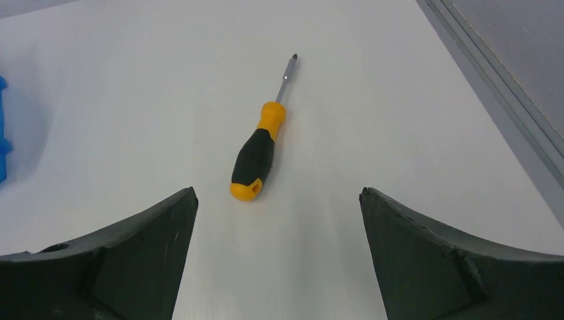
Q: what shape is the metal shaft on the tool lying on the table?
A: It's a thin, straight rod.
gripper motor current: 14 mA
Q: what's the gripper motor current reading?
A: 14 mA
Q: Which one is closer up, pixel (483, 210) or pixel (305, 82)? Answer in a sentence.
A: Pixel (483, 210) is in front.
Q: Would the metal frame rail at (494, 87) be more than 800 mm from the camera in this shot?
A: No
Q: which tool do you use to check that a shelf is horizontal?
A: A spirit level
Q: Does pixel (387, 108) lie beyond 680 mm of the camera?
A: No
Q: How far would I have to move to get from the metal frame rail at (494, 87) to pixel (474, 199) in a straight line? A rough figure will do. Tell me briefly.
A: About 146 mm apart.
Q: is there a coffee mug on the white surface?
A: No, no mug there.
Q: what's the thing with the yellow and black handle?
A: It's a screwdriver.
